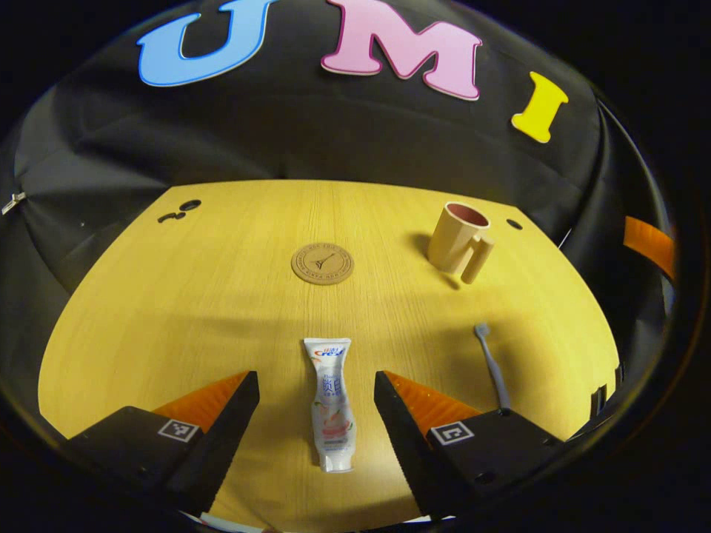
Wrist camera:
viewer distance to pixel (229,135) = 395 millimetres
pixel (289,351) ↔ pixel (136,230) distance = 423 millimetres
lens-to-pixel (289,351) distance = 218 millimetres
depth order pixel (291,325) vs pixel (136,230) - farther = pixel (136,230)
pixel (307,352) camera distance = 219 millimetres
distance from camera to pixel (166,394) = 140 millimetres
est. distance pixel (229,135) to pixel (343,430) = 606 millimetres
